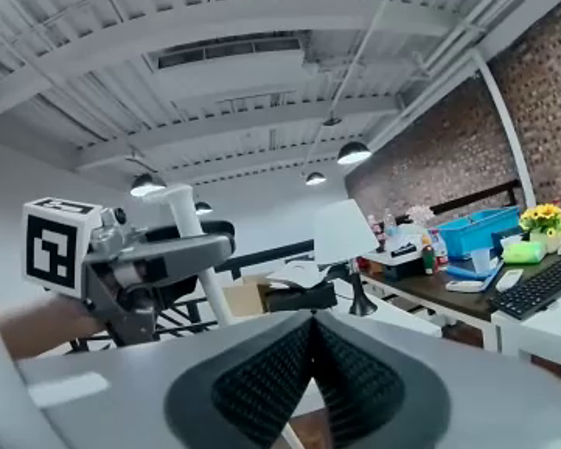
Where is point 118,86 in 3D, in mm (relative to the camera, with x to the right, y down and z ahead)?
(-1925, -1509, 2207)

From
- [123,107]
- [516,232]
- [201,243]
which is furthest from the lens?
[123,107]

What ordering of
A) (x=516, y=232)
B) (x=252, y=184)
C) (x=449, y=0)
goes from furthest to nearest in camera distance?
(x=252, y=184)
(x=449, y=0)
(x=516, y=232)

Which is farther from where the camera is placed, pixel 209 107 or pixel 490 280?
pixel 209 107

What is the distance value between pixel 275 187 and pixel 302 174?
67.7 cm

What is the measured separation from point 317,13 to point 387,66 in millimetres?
1372

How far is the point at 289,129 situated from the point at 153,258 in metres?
4.468

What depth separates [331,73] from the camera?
7.789 feet

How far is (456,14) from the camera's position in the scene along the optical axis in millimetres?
1560

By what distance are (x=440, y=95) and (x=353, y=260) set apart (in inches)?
130.67

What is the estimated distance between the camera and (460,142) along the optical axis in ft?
8.155

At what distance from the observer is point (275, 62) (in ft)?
6.530

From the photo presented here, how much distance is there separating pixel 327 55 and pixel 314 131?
2.217 meters

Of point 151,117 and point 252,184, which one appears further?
point 252,184

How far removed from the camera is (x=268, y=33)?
1875 millimetres

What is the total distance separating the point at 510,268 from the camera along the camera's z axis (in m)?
0.577

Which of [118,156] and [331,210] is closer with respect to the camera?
[331,210]

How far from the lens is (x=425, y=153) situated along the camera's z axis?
10.777 ft

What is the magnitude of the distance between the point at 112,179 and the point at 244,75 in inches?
143.88

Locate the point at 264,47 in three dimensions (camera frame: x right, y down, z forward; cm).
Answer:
(-19.6, -165.2, 185.6)

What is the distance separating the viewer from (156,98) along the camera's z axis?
8.646 ft

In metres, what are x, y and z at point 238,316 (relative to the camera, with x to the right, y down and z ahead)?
(-0.192, 0.410, 1.040)

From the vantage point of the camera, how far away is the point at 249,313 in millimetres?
1023
